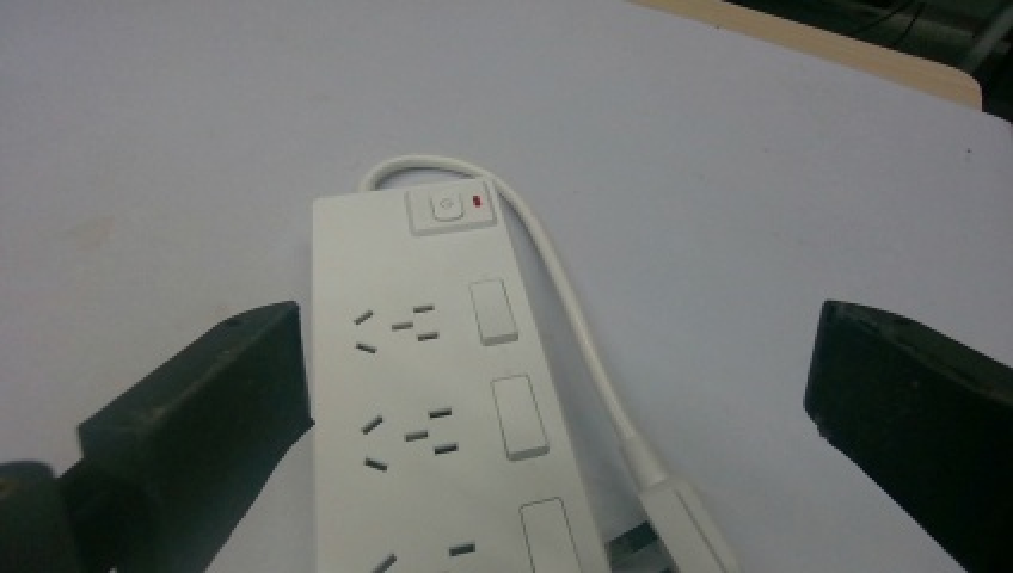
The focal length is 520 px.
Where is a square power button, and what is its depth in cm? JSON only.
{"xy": [447, 206], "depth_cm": 23.3}
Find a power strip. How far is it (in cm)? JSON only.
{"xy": [452, 495], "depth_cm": 16.5}
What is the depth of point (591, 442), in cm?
20.2
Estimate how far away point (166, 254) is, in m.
0.25
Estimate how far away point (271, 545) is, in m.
0.18
